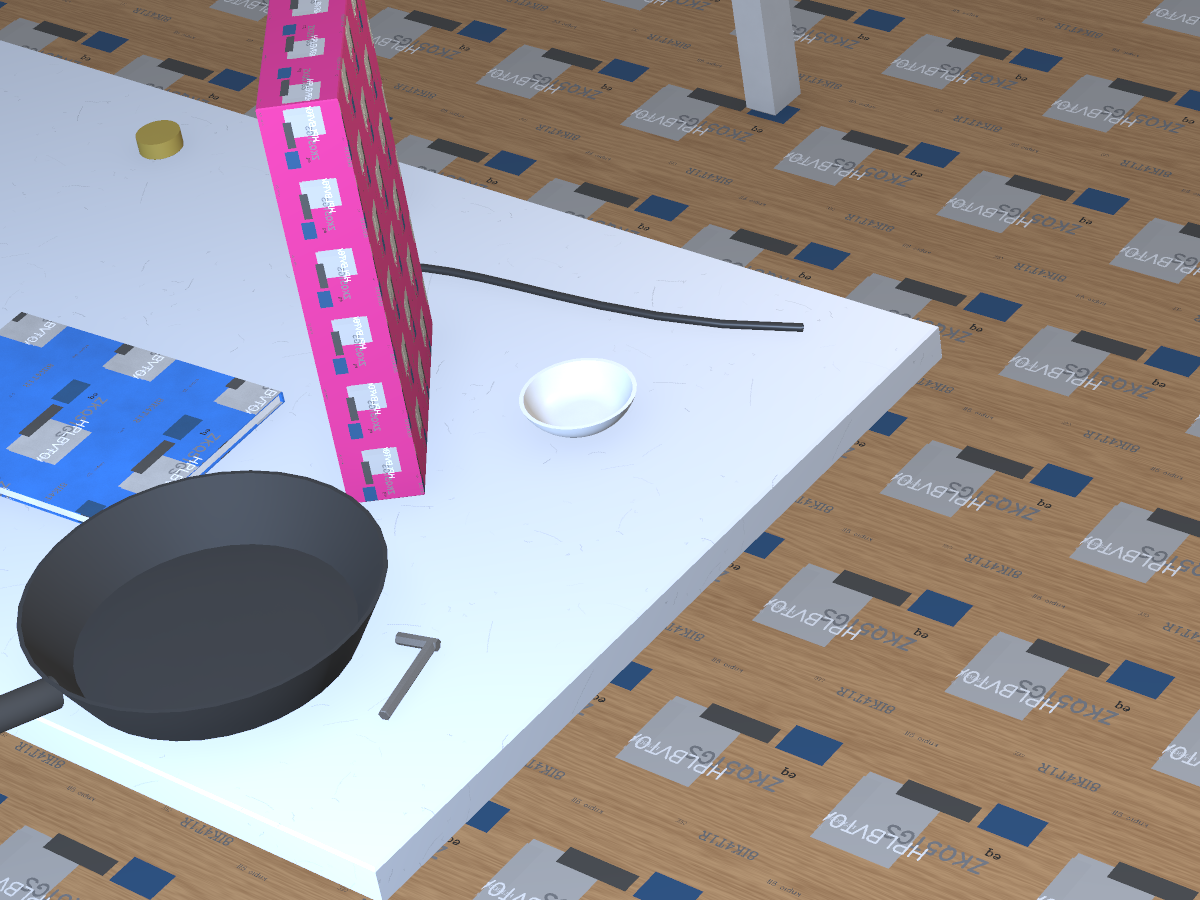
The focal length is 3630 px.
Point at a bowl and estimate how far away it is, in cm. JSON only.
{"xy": [578, 396], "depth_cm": 248.0}
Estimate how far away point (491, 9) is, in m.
4.312
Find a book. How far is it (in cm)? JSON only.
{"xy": [109, 418], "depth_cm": 253.0}
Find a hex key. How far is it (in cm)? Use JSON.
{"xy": [412, 670], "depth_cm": 226.8}
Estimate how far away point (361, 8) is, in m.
2.401
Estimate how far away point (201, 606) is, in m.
2.356
